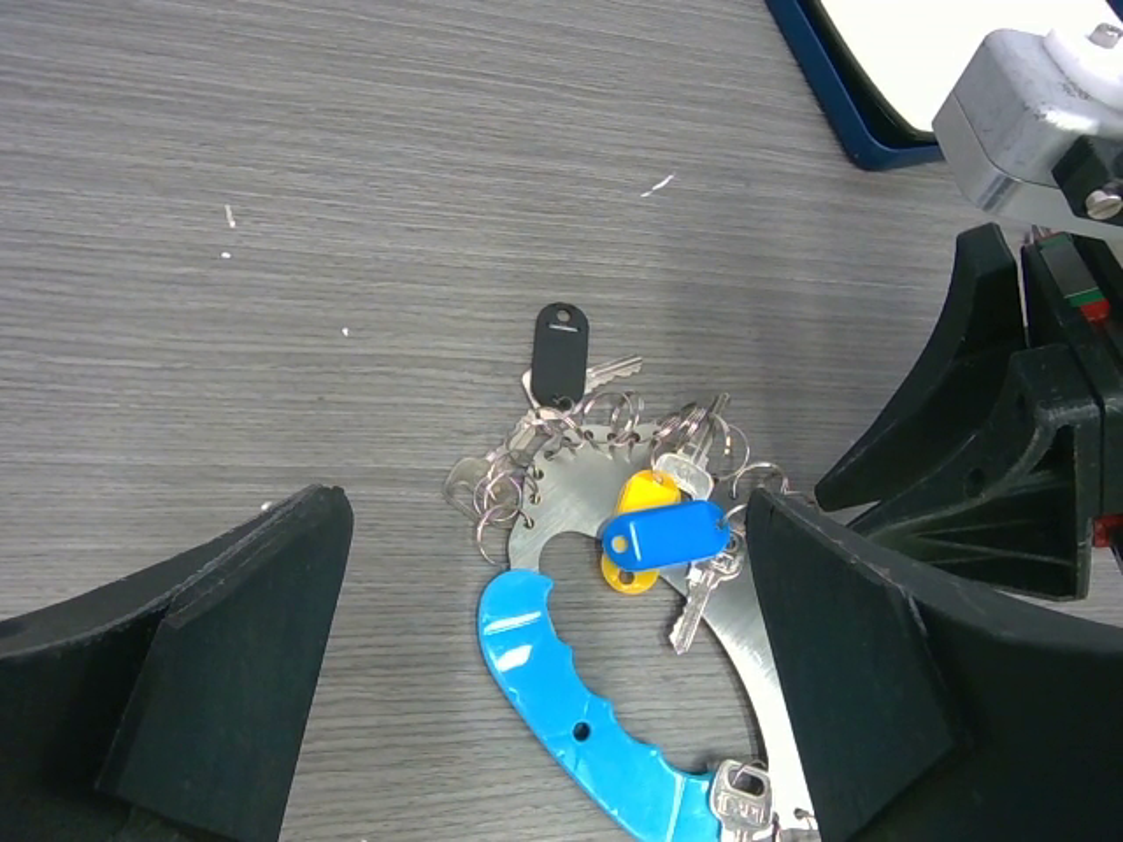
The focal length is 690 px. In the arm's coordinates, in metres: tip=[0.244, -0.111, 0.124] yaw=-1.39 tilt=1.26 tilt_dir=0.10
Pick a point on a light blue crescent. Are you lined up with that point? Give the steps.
Light blue crescent: at (660, 802)
Where the gripper would land if lowered vertically: (486, 580)
Error right in the image ≈ 0.060 m
Error up in the image ≈ -0.072 m
Image right, in the arm's axes = (cos(yaw), sin(yaw)) = (cos(-1.39), sin(-1.39)) = (0.180, -0.984)
Image up, in the arm's axes = (-sin(yaw), cos(yaw)) = (0.984, 0.180)
Move = error right × image right + error up × image up = 0.060 × (0.180, -0.984) + (-0.072) × (0.984, 0.180) = (-0.060, -0.072) m
New position = tip + move = (0.244, -0.111) + (-0.060, -0.072) = (0.184, -0.183) m
Length of the move = √((-0.060)² + (-0.072)²) = 0.094 m
Lined up (within 0.02 m)? 0.094 ≥ 0.02, so no
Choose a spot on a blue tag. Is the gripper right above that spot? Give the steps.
Blue tag: at (679, 534)
Where the gripper would land if lowered vertically: (486, 580)
Error right in the image ≈ 0.070 m
Error up in the image ≈ 0.018 m
Image right, in the arm's axes = (cos(yaw), sin(yaw)) = (cos(-1.39), sin(-1.39)) = (0.180, -0.984)
Image up, in the arm's axes = (-sin(yaw), cos(yaw)) = (0.984, 0.180)
Move = error right × image right + error up × image up = 0.070 × (0.180, -0.984) + 0.018 × (0.984, 0.180) = (0.030, -0.066) m
New position = tip + move = (0.244, -0.111) + (0.030, -0.066) = (0.274, -0.177) m
Length of the move = √(0.030² + (-0.066)²) = 0.072 m
Lined up (within 0.02 m)? 0.072 ≥ 0.02, so no
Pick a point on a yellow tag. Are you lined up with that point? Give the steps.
Yellow tag: at (650, 490)
Where the gripper would land if lowered vertically: (486, 580)
Error right in the image ≈ 0.061 m
Error up in the image ≈ 0.036 m
Image right, in the arm's axes = (cos(yaw), sin(yaw)) = (cos(-1.39), sin(-1.39)) = (0.180, -0.984)
Image up, in the arm's axes = (-sin(yaw), cos(yaw)) = (0.984, 0.180)
Move = error right × image right + error up × image up = 0.061 × (0.180, -0.984) + 0.036 × (0.984, 0.180) = (0.046, -0.054) m
New position = tip + move = (0.244, -0.111) + (0.046, -0.054) = (0.290, -0.165) m
Length of the move = √(0.046² + (-0.054)²) = 0.071 m
Lined up (within 0.02 m)? 0.071 ≥ 0.02, so no
